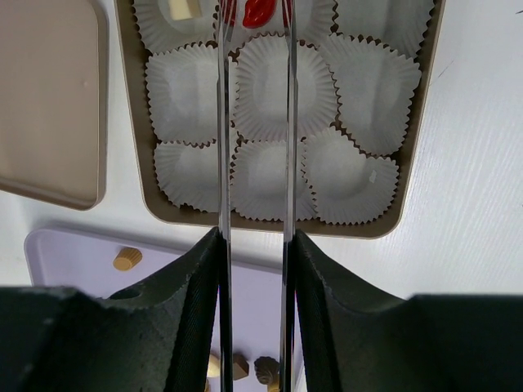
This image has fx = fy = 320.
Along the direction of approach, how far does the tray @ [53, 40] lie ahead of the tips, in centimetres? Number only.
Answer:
17.3
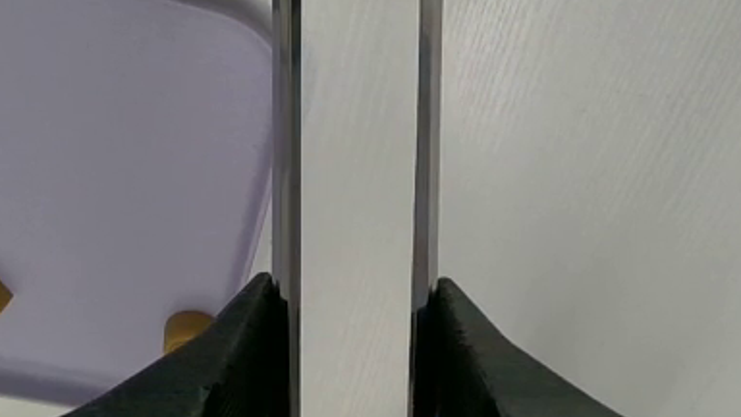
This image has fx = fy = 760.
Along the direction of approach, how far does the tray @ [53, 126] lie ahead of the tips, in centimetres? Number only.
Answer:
13.0
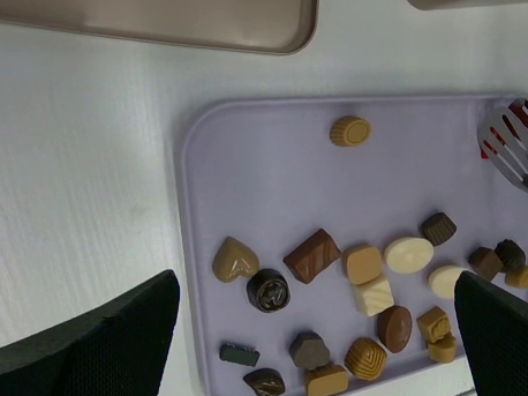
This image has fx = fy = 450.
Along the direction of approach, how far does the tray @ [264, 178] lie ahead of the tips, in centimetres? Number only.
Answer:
12.7
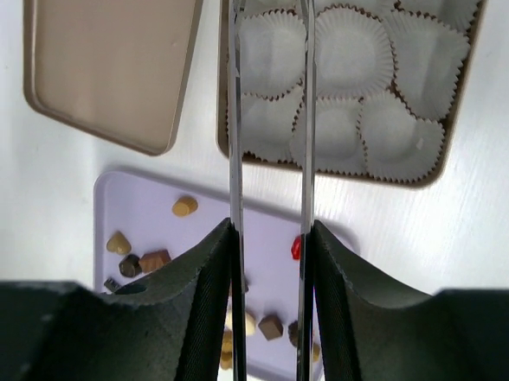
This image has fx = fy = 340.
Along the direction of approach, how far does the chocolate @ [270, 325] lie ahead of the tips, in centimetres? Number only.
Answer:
3.9
